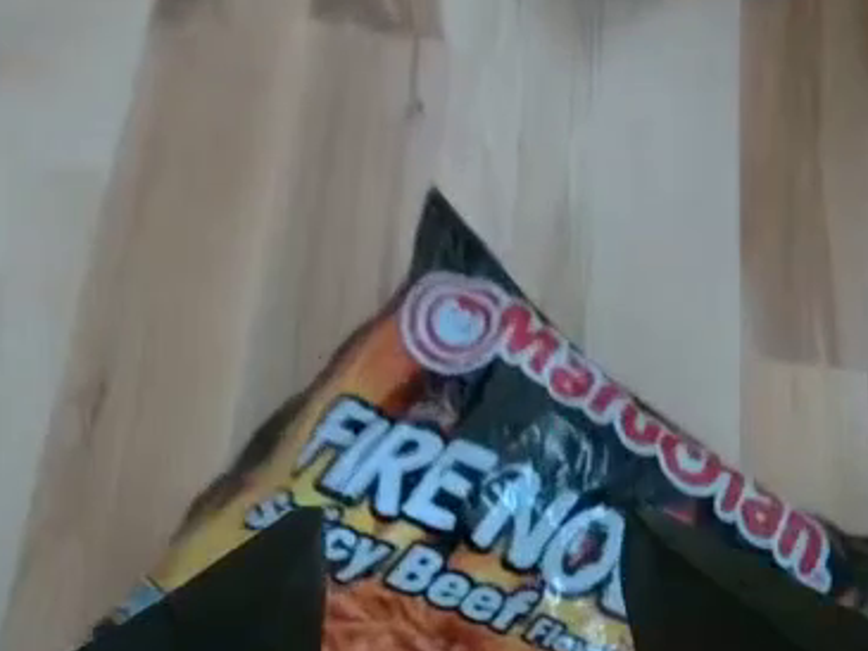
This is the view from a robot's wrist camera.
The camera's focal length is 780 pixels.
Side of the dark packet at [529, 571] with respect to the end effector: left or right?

Right.

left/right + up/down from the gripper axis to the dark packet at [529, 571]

1.2 cm right, 2.1 cm down.

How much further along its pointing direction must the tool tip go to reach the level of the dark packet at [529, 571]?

2.6 cm.

